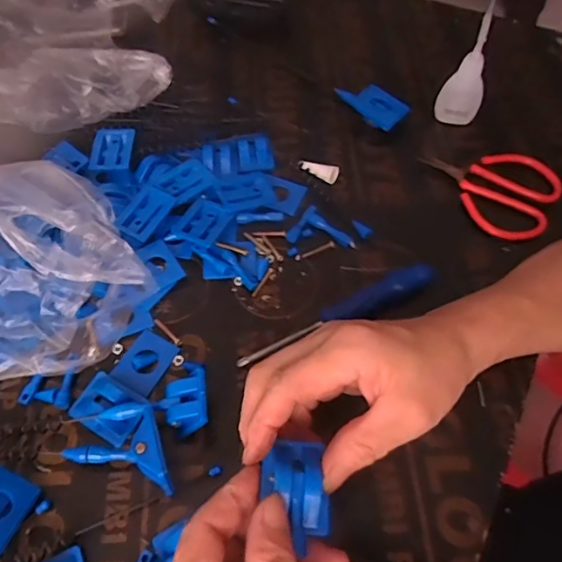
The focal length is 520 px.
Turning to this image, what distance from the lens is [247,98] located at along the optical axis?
49.5 centimetres

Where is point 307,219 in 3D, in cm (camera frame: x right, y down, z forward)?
(2.1, -5.0, 41.6)

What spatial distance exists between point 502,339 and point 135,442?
22.3cm

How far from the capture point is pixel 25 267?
34.5cm

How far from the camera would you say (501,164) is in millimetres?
447

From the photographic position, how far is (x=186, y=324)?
1.225 feet

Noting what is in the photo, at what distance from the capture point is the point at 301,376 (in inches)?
10.31

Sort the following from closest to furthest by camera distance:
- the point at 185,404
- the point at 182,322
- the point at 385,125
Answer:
the point at 185,404
the point at 182,322
the point at 385,125

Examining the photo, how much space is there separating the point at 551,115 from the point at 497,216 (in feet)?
0.475

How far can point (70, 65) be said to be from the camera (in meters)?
0.411

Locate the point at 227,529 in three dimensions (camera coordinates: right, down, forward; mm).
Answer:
(-25, 116, 244)

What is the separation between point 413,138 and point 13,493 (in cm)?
41.2

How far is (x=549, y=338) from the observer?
32.7 cm

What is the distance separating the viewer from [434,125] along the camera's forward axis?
48.1 centimetres

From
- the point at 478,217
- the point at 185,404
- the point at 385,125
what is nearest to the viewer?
the point at 185,404

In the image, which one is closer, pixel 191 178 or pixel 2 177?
pixel 2 177

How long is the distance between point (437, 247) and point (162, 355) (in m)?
0.226

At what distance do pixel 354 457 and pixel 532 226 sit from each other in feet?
0.849

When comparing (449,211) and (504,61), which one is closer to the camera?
(449,211)

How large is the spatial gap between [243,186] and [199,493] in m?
0.234

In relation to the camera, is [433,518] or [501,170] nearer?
[433,518]

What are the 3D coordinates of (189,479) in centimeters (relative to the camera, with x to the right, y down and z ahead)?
(-5.7, 12.3, 32.2)

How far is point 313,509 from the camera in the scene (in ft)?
0.850
